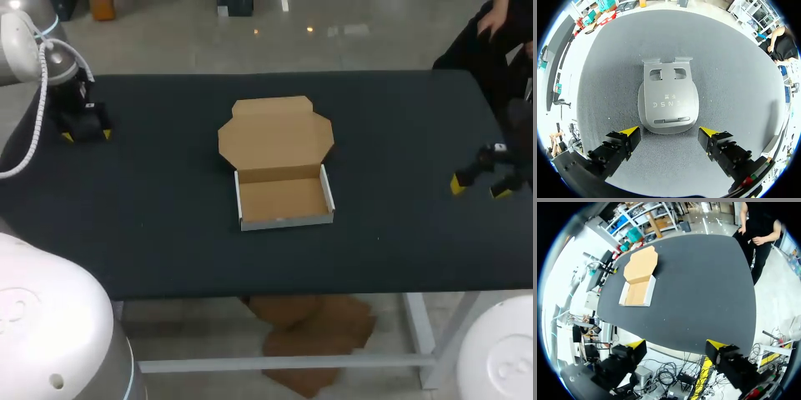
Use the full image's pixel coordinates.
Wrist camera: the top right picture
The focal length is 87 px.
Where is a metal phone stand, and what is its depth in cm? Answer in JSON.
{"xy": [668, 103], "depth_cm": 9.6}
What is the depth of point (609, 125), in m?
0.10
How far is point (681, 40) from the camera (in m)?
0.12
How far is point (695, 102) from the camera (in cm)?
11.7
